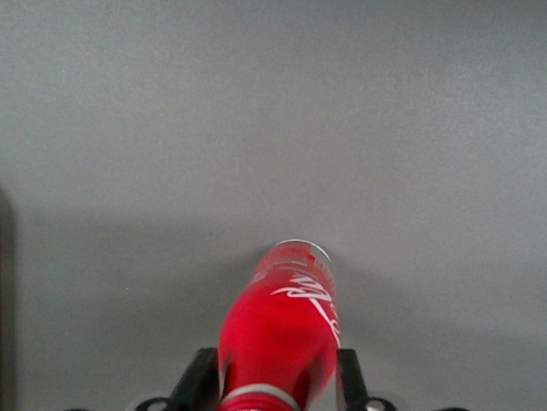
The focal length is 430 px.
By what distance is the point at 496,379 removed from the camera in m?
0.285

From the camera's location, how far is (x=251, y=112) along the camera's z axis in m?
0.281

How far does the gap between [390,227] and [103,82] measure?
211 mm

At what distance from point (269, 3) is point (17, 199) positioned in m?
0.213

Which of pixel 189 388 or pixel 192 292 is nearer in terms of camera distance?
pixel 189 388

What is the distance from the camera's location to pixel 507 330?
281mm

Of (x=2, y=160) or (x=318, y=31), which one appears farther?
(x=2, y=160)

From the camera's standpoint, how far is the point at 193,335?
0.982ft

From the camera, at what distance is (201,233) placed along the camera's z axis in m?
0.291

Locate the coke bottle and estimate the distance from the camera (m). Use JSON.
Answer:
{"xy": [276, 340], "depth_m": 0.147}

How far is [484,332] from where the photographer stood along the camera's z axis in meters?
0.282

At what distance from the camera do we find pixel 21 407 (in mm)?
316

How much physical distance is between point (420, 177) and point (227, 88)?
0.138m

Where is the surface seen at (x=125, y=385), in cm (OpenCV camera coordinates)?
(-10.7, 13.0, 30.7)

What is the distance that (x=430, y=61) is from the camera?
0.880 feet

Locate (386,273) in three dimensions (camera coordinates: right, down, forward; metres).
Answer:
(0.077, 0.046, 0.284)

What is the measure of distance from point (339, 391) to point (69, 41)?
0.274 meters
